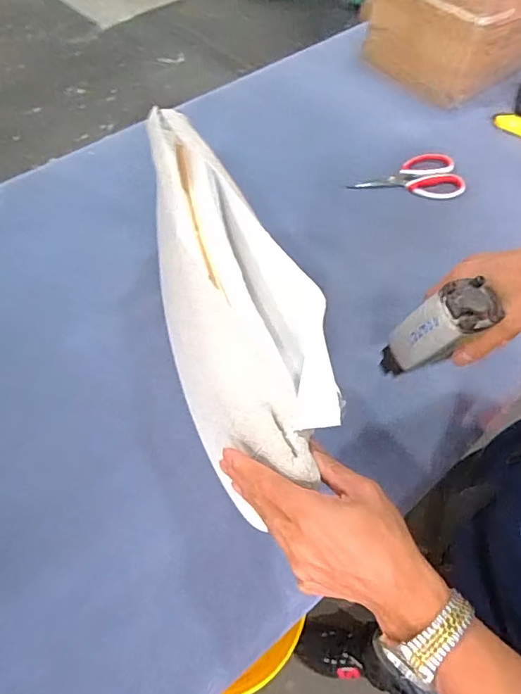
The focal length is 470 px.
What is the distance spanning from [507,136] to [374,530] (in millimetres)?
839

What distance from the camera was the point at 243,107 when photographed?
0.89 meters

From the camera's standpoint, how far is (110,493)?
501mm

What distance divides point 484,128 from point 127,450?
33.23 inches

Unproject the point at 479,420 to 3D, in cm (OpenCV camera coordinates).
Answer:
(28.0, 9.4, 60.3)

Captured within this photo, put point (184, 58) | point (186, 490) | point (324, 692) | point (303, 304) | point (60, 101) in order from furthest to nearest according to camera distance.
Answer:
1. point (184, 58)
2. point (60, 101)
3. point (324, 692)
4. point (186, 490)
5. point (303, 304)

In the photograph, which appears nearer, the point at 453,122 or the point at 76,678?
the point at 76,678

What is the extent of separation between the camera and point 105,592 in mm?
453

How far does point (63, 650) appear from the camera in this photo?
433 millimetres

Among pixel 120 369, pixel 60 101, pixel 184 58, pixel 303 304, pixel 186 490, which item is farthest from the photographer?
pixel 184 58

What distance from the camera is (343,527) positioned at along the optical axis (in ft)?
1.03

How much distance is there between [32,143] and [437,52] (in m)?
1.75

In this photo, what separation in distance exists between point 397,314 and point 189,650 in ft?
1.56

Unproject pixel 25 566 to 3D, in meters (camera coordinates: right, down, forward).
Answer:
(-0.225, 0.211, 0.452)

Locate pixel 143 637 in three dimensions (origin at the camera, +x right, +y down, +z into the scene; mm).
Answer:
(-110, 273, 443)

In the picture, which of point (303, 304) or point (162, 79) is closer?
point (303, 304)

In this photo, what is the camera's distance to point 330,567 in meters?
0.32

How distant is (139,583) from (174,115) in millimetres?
471

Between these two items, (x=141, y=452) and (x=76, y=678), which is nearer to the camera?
(x=76, y=678)

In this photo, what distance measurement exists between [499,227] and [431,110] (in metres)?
0.33

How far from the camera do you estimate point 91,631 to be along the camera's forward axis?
0.44 meters

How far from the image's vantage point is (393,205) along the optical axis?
77.4 centimetres

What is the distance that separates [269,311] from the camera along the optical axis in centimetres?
45.4
